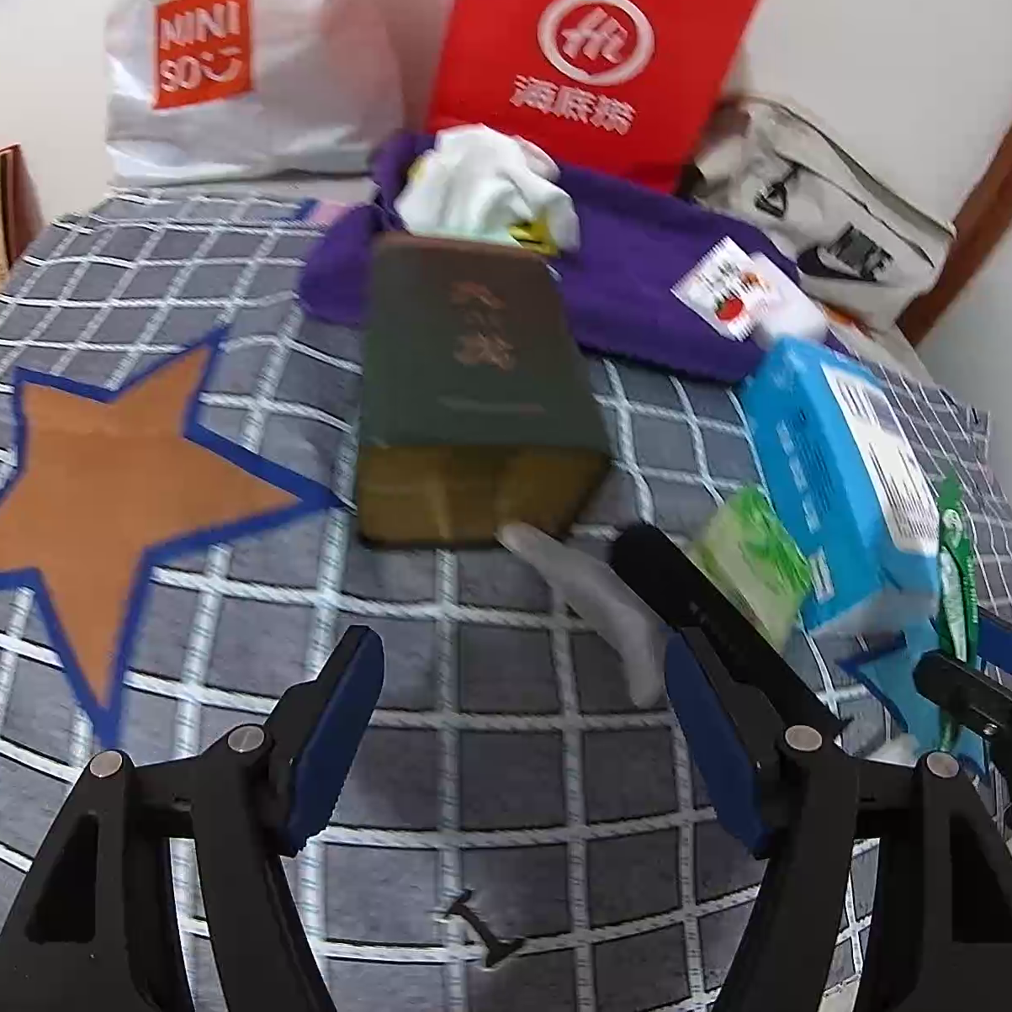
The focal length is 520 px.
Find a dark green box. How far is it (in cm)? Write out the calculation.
Location: (466, 373)
Edges: (360, 388), (595, 401)
Span in the image = sqrt((595 - 360)^2 + (401 - 388)^2) = 235 px
Actual span ≈ 7.4 cm
Distance = focal length * actual span / span in the image = 520 * 7.4 / 235 = 16.4 cm
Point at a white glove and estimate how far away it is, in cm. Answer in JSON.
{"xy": [482, 188], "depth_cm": 26.4}
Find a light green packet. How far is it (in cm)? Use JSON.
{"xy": [755, 550], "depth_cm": 20.6}
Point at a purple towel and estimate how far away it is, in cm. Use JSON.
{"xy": [641, 288], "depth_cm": 32.9}
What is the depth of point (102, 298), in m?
0.21
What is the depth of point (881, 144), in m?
0.41
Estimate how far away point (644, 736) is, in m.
0.17
